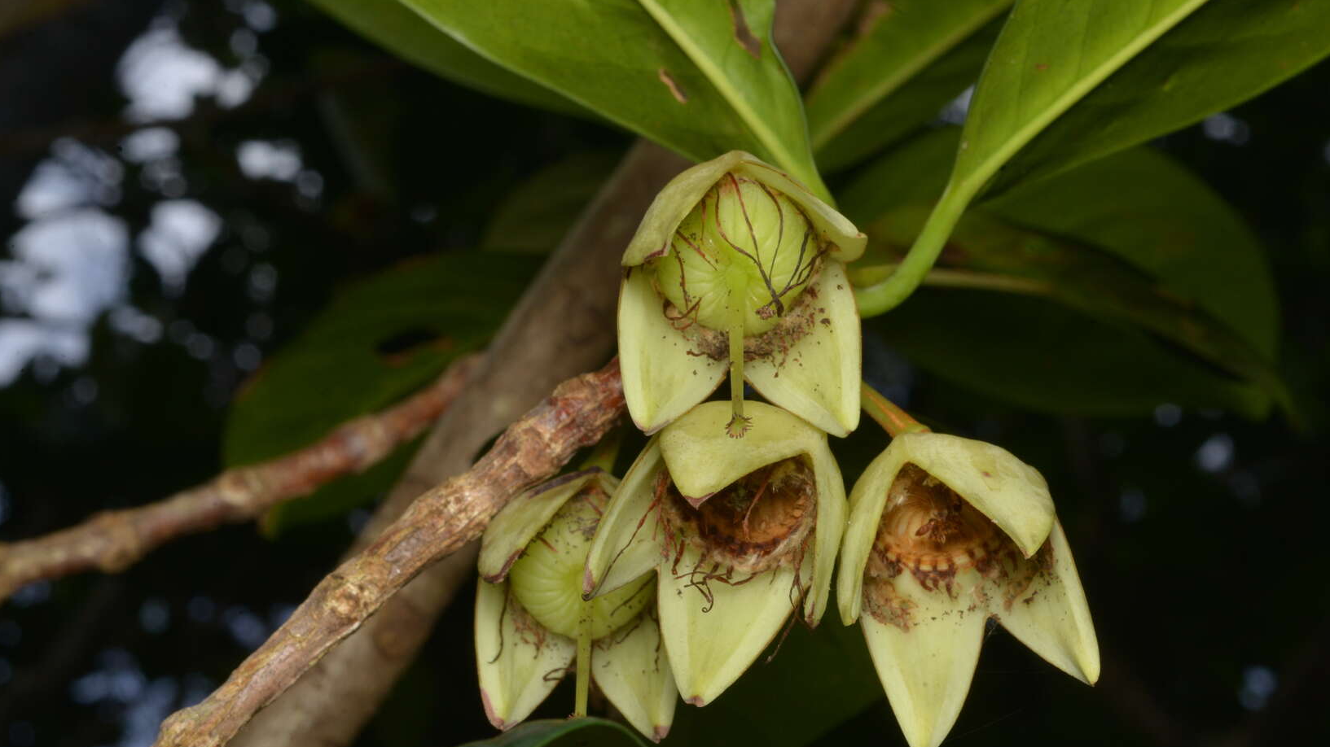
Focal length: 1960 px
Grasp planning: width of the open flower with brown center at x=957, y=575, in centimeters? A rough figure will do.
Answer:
about 2 cm
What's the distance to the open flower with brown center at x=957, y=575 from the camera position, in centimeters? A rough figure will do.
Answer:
about 15 cm
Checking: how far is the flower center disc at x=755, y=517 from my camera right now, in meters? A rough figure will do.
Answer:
about 0.15 m
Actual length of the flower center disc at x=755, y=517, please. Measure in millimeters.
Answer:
about 10 mm
